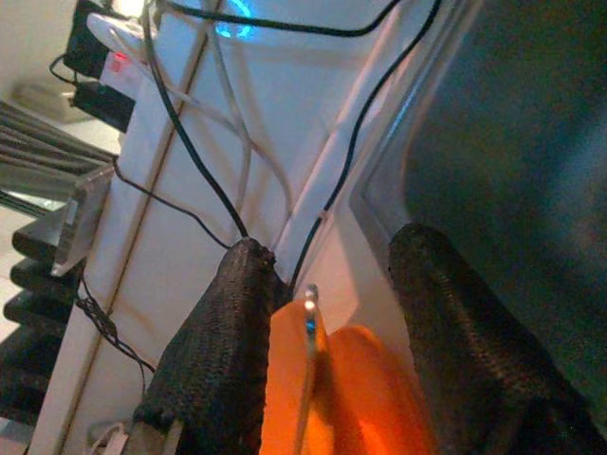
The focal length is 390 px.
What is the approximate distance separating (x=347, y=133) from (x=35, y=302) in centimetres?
50.7

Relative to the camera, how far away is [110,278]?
45.6 cm

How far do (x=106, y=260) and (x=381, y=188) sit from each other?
0.33m

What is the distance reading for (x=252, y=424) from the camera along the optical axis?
0.06 m

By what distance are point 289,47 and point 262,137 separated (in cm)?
9.7

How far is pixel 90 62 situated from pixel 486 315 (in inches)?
19.34

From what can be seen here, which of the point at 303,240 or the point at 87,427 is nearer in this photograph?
the point at 303,240

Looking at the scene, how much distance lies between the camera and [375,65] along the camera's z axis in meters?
0.39

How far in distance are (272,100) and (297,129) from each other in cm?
4.1

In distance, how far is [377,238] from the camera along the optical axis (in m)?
0.30

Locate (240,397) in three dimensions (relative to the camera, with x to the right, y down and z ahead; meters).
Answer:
(-0.010, 0.026, 0.061)

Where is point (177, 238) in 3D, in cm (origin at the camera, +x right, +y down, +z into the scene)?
(-15.4, 0.8, 45.8)

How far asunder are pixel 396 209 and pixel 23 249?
485 mm

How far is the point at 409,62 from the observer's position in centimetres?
37.3

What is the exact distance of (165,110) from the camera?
14.89 inches

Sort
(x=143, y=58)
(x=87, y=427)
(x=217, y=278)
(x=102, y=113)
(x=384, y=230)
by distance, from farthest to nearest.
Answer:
(x=87, y=427) > (x=102, y=113) > (x=143, y=58) > (x=384, y=230) > (x=217, y=278)

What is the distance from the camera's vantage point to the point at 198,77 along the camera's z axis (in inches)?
15.16

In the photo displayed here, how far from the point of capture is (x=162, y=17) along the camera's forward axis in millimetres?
350

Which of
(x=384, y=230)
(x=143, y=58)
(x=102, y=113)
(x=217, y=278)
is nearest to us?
(x=217, y=278)

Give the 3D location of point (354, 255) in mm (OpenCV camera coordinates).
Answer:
(41, 21, 327)

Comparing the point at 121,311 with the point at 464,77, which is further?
the point at 121,311

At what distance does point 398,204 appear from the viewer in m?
0.30

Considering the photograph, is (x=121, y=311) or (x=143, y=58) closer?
(x=143, y=58)
